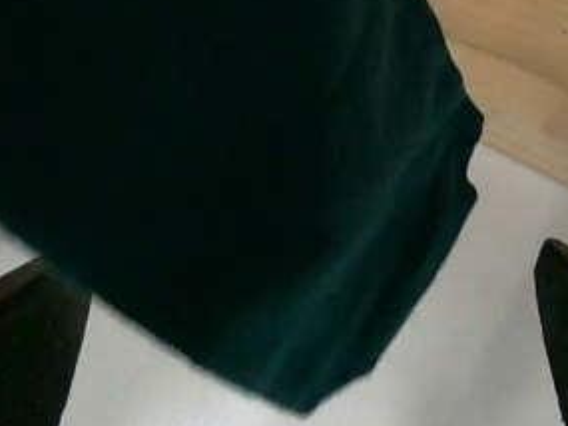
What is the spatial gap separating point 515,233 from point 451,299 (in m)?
0.03

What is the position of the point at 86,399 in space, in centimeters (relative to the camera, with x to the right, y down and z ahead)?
(-8.0, 7.6, 33.2)

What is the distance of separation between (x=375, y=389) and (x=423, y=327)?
28 millimetres

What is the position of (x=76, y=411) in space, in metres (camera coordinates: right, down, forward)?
(-0.084, 0.081, 0.331)

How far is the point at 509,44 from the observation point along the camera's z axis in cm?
29.7

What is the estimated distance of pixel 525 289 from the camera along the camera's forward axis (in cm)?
27.6

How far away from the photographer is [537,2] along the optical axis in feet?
0.97

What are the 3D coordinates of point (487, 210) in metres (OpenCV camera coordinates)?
(0.076, -0.001, 0.288)

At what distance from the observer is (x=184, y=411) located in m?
0.31

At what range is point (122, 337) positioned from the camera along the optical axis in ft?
1.09

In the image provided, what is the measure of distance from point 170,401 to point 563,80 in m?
0.20

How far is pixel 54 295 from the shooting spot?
0.13 m

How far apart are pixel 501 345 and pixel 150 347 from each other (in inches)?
5.53

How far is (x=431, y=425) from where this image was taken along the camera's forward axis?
10.90 inches

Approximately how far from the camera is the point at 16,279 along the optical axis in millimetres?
124

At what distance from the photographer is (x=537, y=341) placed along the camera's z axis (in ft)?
0.89
